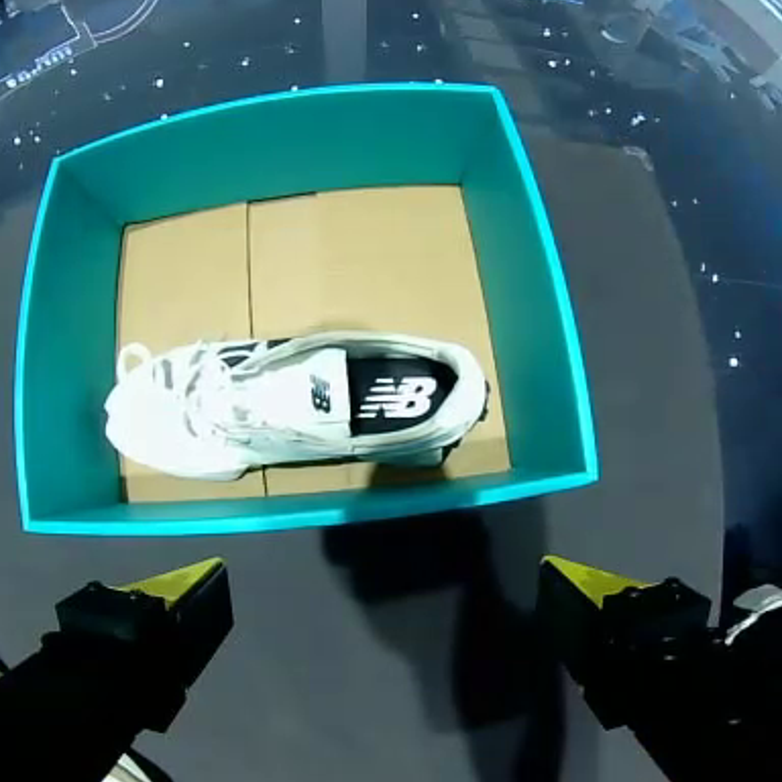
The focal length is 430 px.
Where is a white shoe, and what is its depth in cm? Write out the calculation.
Location: (304, 402)
Edge pixels: (292, 338), (300, 462)
Size in pixels = sqrt((300 - 292)**2 + (462 - 338)**2) = 124 px
Physical size ~ 7.8 cm
Depth = focal length * physical size / size in pixels = 430 * 7.8 / 124 = 27.0 cm
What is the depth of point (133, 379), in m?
0.293
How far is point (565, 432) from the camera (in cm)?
25.6
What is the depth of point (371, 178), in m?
0.365
